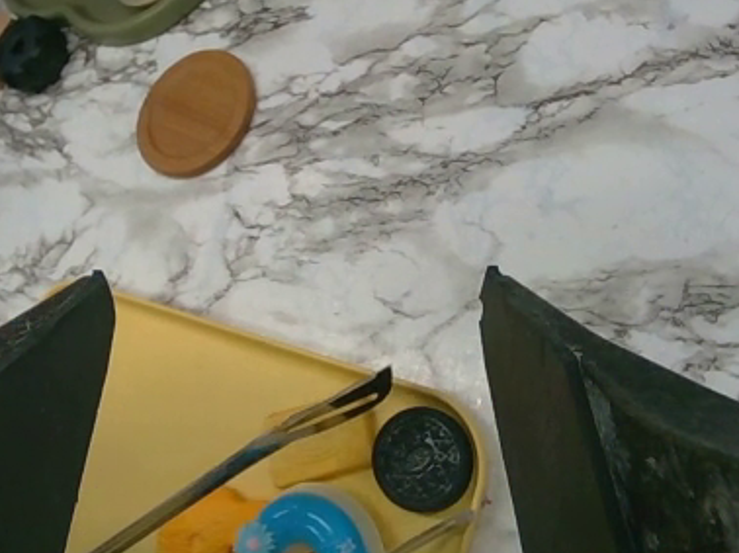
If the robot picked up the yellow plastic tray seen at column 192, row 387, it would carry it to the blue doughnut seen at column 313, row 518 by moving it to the right in the frame.
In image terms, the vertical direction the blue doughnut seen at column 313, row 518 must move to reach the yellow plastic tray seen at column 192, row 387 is up.
